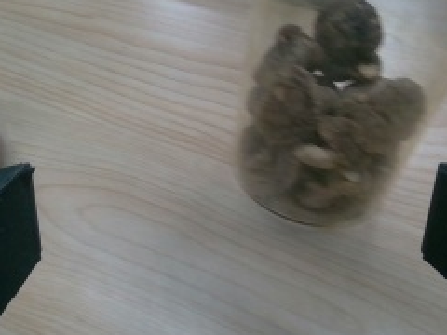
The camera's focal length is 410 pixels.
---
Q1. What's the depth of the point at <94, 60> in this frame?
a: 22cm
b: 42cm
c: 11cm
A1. a

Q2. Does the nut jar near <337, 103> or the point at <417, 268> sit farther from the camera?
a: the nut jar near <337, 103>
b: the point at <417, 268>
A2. b

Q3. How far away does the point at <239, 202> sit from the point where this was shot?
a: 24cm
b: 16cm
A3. b

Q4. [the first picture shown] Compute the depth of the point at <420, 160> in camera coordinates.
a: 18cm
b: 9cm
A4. a

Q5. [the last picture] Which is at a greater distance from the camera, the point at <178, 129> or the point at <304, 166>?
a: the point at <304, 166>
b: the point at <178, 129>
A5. b

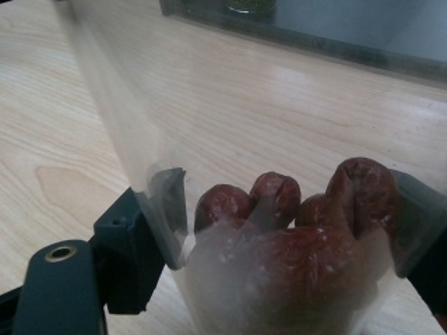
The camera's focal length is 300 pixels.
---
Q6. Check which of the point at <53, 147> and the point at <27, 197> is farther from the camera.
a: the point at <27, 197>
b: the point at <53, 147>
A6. b

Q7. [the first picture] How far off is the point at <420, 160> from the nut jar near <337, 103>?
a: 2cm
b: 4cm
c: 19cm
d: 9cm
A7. d

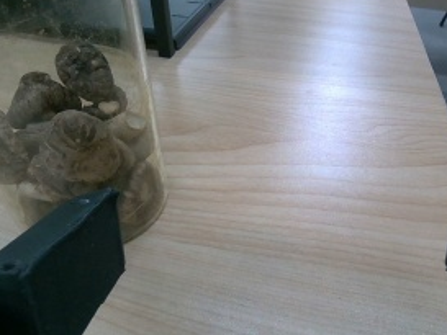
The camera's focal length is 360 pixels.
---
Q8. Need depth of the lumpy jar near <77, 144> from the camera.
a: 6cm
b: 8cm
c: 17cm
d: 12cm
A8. d

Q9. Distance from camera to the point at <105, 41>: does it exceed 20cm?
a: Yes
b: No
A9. b

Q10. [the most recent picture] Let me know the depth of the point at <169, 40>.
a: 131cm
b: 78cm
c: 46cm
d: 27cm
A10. d

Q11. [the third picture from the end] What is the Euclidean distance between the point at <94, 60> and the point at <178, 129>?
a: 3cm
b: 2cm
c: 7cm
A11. c

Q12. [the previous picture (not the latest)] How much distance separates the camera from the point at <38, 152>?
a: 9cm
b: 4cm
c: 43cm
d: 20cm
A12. d

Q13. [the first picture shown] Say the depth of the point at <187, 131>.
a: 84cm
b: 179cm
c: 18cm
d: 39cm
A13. c

